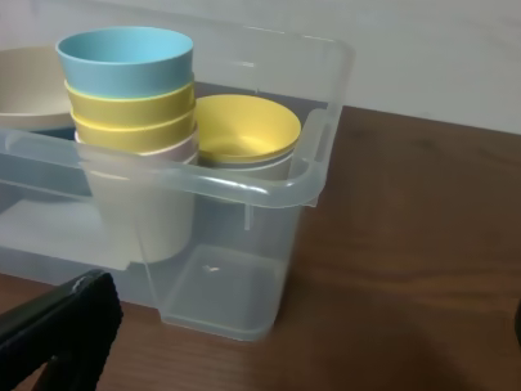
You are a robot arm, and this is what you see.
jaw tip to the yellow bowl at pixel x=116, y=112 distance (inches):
7.0
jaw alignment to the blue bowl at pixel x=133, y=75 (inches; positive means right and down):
-3.7, -0.8
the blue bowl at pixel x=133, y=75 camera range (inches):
8.6
